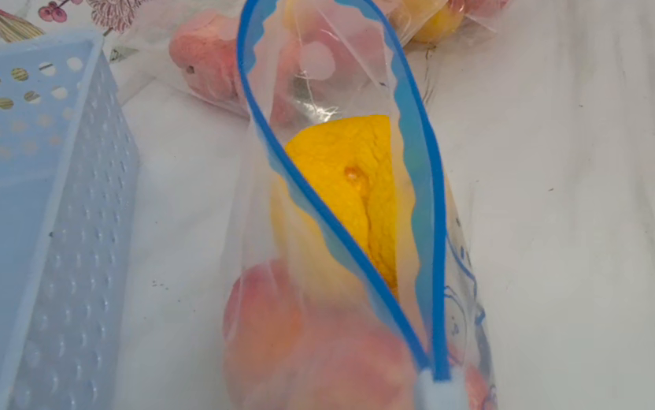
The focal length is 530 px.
### From the camera, how far is the blue basket @ <72, 267> (centimeters)? No need to be exact. Number only.
25

### What distance separates point <216, 13> from the camera (centimeters)? No need to be exact. Number only.
42

### Which of point <461, 220> and point <640, 250> is at the greater distance from the camera?
point <461, 220>

### Could you estimate how far point <604, 332> is from the camera (centimeters)? No need to be exact. Number only.
24

### Is point <166, 339> less than 15 cm out from the lens? (Y/N)
N.

### What depth does the camera see point <550, 11> at (centimeters)? No need to be exact. Number only.
46

### Report the depth value at point <169, 93>. Measure in centimeters. No need to be exact. Number only.
46

